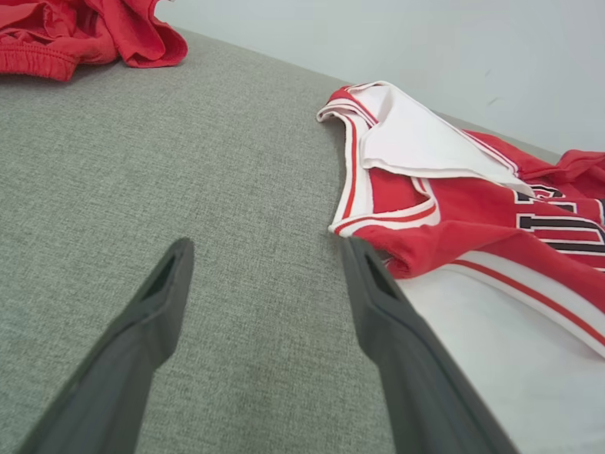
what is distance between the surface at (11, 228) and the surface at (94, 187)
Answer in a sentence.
The surface at (11, 228) and the surface at (94, 187) are 4.1cm apart.
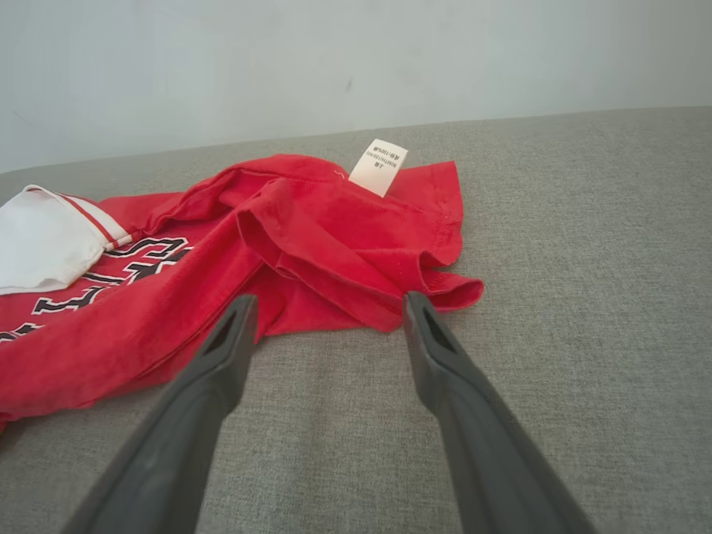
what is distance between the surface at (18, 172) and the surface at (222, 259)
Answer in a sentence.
The surface at (18, 172) and the surface at (222, 259) are 41.1cm apart.
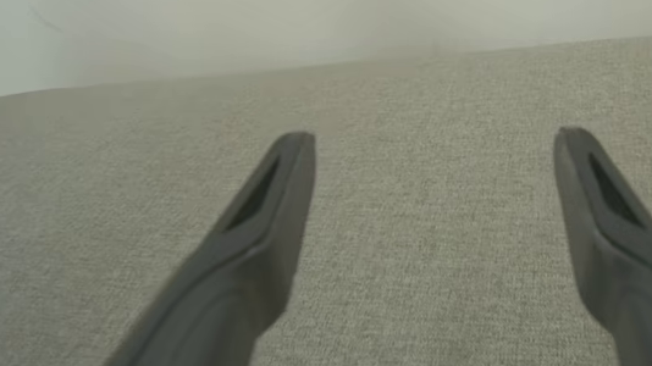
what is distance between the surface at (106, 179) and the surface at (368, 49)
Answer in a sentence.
The surface at (106, 179) and the surface at (368, 49) are 29.1cm apart.
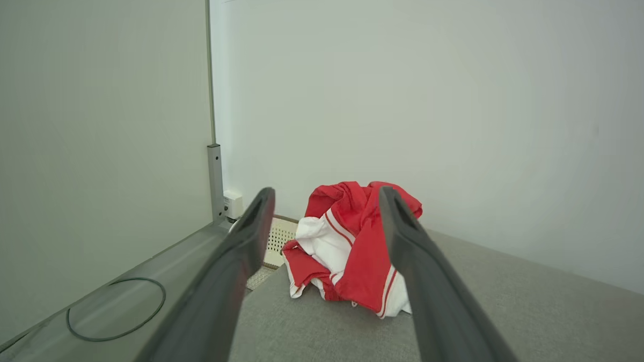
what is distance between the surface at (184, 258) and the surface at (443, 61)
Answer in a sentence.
The surface at (184, 258) and the surface at (443, 61) are 88.8cm apart.
